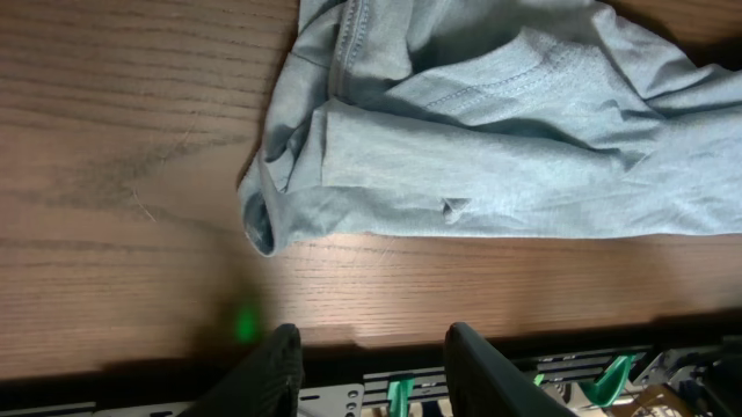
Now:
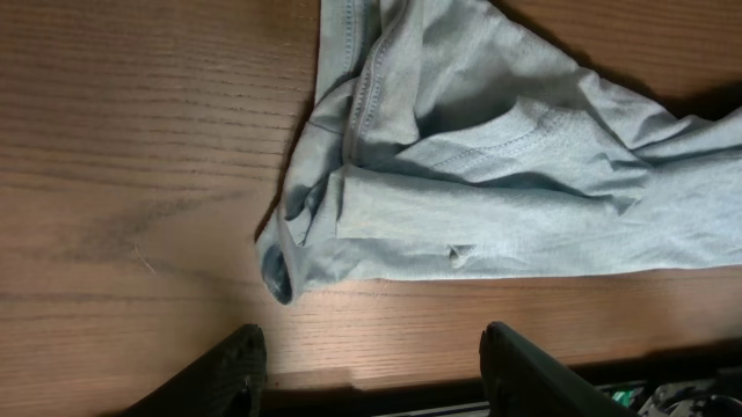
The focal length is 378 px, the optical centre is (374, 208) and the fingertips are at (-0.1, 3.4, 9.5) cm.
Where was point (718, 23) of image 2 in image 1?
out of view
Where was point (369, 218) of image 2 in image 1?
[355, 161]
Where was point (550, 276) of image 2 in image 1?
[548, 237]
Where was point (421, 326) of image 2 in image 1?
[427, 284]
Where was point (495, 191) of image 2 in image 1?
[493, 136]
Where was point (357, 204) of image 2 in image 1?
[342, 144]
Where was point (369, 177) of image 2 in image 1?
[355, 112]
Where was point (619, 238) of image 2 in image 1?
[623, 199]
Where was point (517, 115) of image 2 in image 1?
[521, 46]
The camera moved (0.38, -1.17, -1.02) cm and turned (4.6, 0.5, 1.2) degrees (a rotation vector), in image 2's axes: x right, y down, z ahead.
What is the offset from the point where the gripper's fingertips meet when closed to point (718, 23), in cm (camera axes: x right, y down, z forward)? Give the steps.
Match in image 1: out of view, so can't triangulate
Depth ≈ 20.8 cm
Right of the camera ≈ 19.1 cm
Down from the camera ≈ -10.3 cm
Offset = (right, down, depth) - fingertips = (19.1, -10.3, 20.8) - (-0.1, 3.4, 9.5) = (19.2, -13.7, 11.3) cm
Between the fingers? no
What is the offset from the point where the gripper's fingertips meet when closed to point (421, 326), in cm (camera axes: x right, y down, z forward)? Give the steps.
Match in image 1: (427, 284)
Lens distortion: small
Without the rotation = (427, 284) rotated by (-4.6, -0.5, -1.2) degrees = (427, 315)
Disparity in y = 315 - 326 = -11 px
Pixels from centre = 315 - 208 = 107 px
Depth = (focal length × move down - pixels from centre × move ahead) / disparity = (378 × (-1.17) - 107 × (-1.02)) / (-11) = (-442.26 - (-109.14)) / (-11) = -333.12 / (-11) = 30.3 cm
Right of the camera = (x - centre x) × depth / focal length = (421 - 374) × 30.3 / 378 = 3.8 cm
Down from the camera = (y - centre y) × depth / focal length = (326 - 208) × 30.3 / 378 = 9.5 cm
Offset = (right, down, depth) - fingertips = (3.8, 9.5, 30.3) - (-0.1, 3.4, 9.5) = (3.9, 6.1, 20.8) cm
Between the fingers? no
